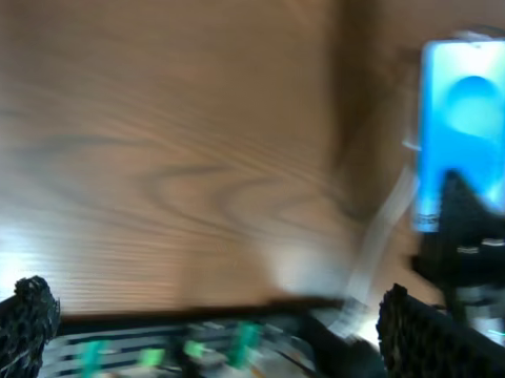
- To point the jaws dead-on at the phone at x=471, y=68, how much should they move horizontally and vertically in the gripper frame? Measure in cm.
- 20.1 centimeters right, 4.0 centimeters up
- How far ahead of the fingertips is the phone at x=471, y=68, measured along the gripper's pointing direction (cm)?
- 21.4 centimeters
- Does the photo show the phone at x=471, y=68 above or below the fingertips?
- above
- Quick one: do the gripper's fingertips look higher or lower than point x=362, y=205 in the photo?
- lower
